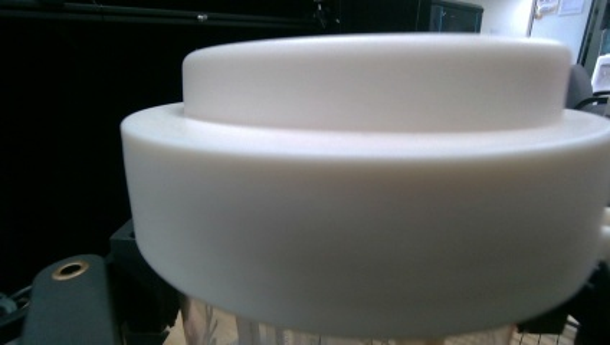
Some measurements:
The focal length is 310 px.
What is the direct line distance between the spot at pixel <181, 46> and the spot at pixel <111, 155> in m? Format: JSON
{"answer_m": 0.40}
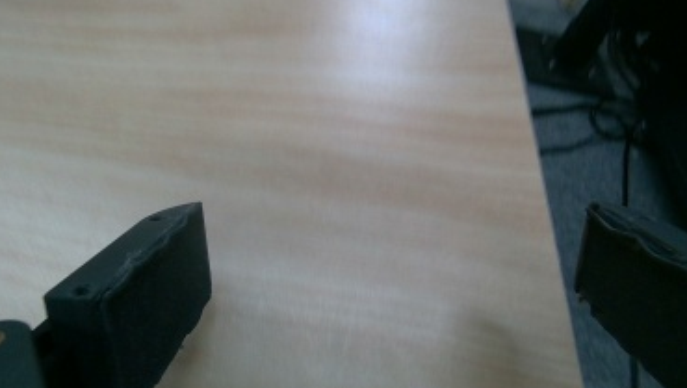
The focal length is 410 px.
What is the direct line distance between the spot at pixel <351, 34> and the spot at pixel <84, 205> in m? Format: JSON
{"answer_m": 0.12}
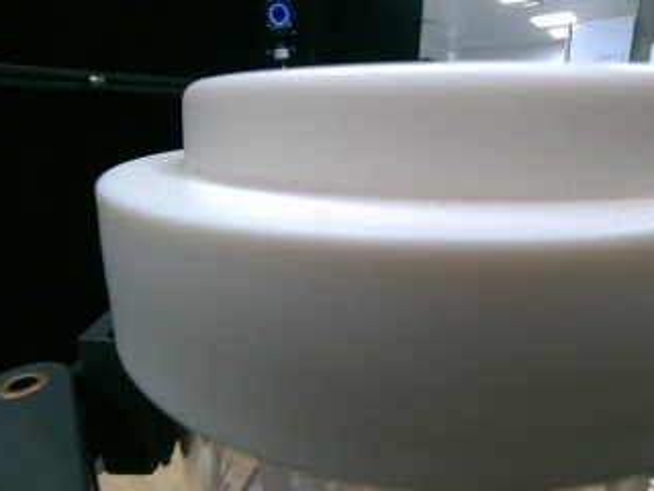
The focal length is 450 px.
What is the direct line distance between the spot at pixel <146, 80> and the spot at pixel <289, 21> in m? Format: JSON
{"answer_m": 0.49}
